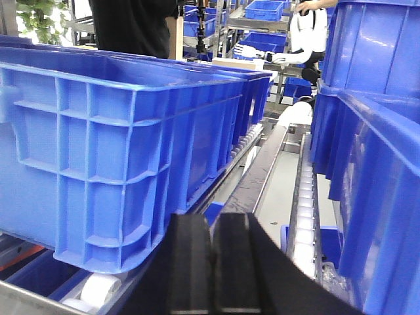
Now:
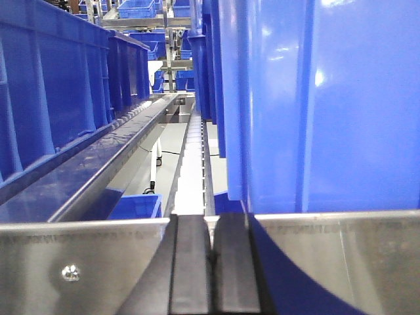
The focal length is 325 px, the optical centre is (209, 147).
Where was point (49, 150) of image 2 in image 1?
[182, 206]
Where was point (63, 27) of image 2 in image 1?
[214, 94]
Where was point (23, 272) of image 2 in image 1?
out of view
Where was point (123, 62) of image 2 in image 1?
[247, 96]
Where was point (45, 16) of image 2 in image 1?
[204, 93]
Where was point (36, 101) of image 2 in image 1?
[183, 167]
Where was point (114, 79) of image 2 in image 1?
[237, 115]
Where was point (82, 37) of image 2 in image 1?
[224, 94]
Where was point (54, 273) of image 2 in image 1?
out of view
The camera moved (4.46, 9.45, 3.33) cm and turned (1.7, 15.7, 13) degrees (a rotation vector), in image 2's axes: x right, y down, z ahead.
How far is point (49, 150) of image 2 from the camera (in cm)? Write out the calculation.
Same point in image 1: (182, 206)
Lens distortion: small
With the camera's turn undone = (182, 206) rotated by (-1.7, -15.7, -13) degrees = (105, 235)
Parallax in y = 235 − 150 = 85 px
Pixels from centre = 235 − 147 = 88 px
Depth = (focal length × move down − pixels from centre × move ahead) ÷ parallax = (325 × 9.45 − 88 × 3.33) ÷ 85 = (3071.25 − 293.04) ÷ 85 = 2778.21 ÷ 85 = 32.7 cm
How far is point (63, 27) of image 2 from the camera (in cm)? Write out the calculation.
Same point in image 1: (214, 94)
Lens distortion: small
With the camera's turn undone = (214, 94) rotated by (-1.7, -15.7, -13) degrees = (112, 113)
Parallax in y = 113 − 27 = 86 px
Pixels from centre = 113 − 147 = -34 px
Depth = (focal length × move down − pixels from centre × move ahead) ÷ parallax = (325 × 9.45 − (-34) × 3.33) ÷ 86 = (3071.25 − (-113.22)) ÷ 86 = 3184.47 ÷ 86 = 37.0 cm
